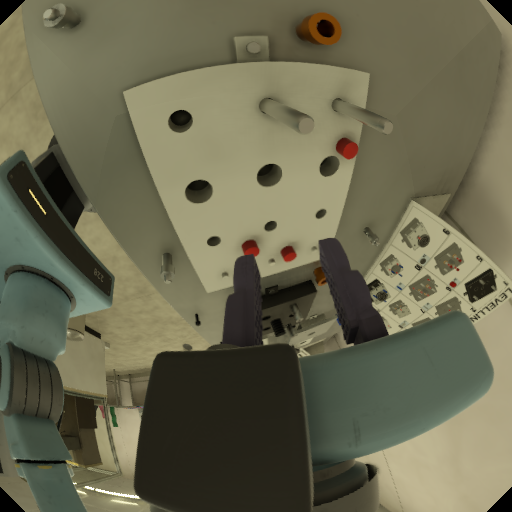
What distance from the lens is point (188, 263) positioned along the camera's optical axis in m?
0.245

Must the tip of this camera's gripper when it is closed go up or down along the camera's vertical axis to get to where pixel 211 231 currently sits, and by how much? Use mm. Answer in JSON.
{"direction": "up", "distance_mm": 26}

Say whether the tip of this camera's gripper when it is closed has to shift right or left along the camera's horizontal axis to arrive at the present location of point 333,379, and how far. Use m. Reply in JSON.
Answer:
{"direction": "right", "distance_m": 0.018}

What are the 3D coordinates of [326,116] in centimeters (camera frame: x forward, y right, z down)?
(12.4, 5.2, -10.4)

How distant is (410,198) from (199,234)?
0.342m

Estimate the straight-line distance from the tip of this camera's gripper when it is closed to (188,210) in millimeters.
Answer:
77

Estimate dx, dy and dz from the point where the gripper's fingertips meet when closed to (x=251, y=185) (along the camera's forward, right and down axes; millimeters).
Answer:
(37, -5, -59)

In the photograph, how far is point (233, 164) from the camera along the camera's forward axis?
138 millimetres

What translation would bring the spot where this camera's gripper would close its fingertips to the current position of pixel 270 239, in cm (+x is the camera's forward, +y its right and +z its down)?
(9.4, 1.4, -2.1)

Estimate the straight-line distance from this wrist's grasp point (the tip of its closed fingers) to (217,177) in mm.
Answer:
72

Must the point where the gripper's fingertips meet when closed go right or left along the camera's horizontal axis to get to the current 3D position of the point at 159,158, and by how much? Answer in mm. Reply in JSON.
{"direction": "left", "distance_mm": 65}

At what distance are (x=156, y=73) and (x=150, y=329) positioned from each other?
102.63 inches

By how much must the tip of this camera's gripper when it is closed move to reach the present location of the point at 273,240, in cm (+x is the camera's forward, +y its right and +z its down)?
(9.7, 1.7, -2.0)

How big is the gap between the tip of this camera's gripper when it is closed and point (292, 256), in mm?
116

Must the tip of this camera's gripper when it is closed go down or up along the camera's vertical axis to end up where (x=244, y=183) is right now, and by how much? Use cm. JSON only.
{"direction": "up", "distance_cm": 6.0}

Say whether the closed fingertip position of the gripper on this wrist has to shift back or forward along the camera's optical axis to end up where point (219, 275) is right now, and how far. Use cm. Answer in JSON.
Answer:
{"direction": "forward", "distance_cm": 11.5}

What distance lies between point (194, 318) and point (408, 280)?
0.451m

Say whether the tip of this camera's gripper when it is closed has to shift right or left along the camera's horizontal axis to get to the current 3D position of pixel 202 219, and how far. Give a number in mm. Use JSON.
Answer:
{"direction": "left", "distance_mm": 46}

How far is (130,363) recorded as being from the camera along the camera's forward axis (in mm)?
3057

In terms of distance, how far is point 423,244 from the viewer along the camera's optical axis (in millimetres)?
299
